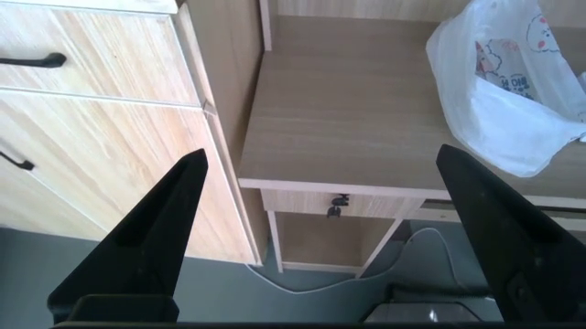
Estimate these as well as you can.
**Identify the one closer to the camera: the spot at pixel (180, 51) or the bag at (513, 100).
A: the bag at (513, 100)
B: the spot at pixel (180, 51)**
B

**Which one is more distant from the lens: the spot at pixel (281, 85) or the spot at pixel (164, 108)?
A: the spot at pixel (164, 108)
B: the spot at pixel (281, 85)**
B

**How far is the spot at pixel (510, 58) beyond the spot at pixel (530, 288) as seen from the camera?
A: 31 centimeters
B: 47 centimeters
C: 21 centimeters**
B

**Nearer to camera: the spot at pixel (84, 237), or the spot at pixel (367, 188)?
A: the spot at pixel (84, 237)
B: the spot at pixel (367, 188)**
B

**How far are the bag at (513, 100) and the spot at pixel (164, 108) from each other?
A: 99 centimeters
B: 217 centimeters
C: 45 centimeters**
C

